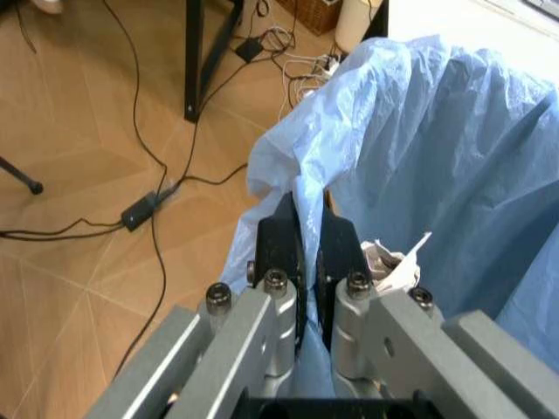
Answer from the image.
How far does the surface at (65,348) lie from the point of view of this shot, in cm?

Approx. 76.0 cm.

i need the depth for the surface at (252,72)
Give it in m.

Approx. 1.525 m.

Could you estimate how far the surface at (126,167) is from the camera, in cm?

Approx. 105.6 cm.

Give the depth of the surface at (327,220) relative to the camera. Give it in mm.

Approx. 118 mm.

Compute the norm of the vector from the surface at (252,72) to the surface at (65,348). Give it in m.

Approx. 1.220 m.

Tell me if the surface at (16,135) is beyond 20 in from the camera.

Yes.

